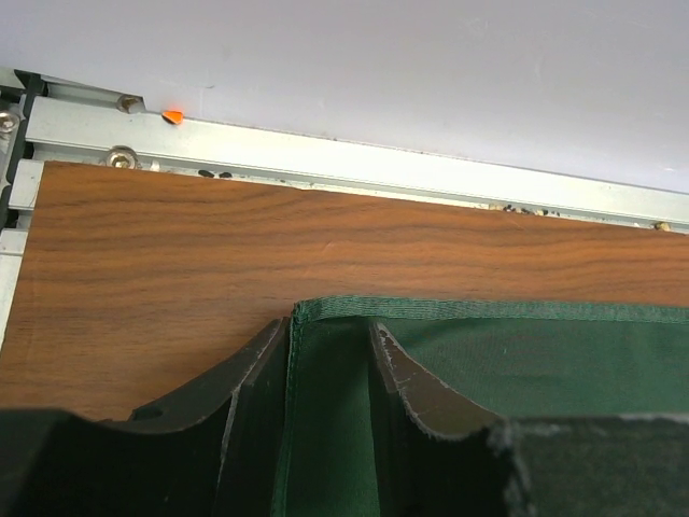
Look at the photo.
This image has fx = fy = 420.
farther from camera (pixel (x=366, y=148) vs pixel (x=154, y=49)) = pixel (x=366, y=148)
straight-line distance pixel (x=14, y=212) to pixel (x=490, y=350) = 19 centimetres
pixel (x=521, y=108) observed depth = 19 centimetres
